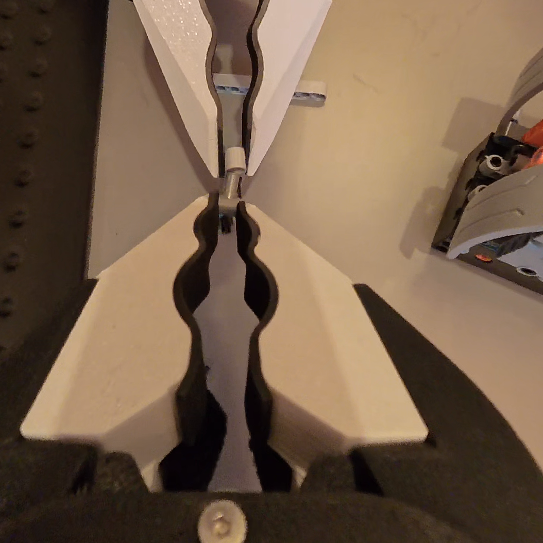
<question>what is distance of the spot at <107, 244> to the camera
(Unit: inches) Round it.</question>
<answer>8 in</answer>
<question>What's the distance from my viewpoint to the spot at <208, 414>? (Unit: inches) Round it.</question>
<answer>8 in</answer>
<question>Depth-wise, which is further back, the spot at <395, 0> or the spot at <324, 452>?</question>
<answer>the spot at <395, 0></answer>
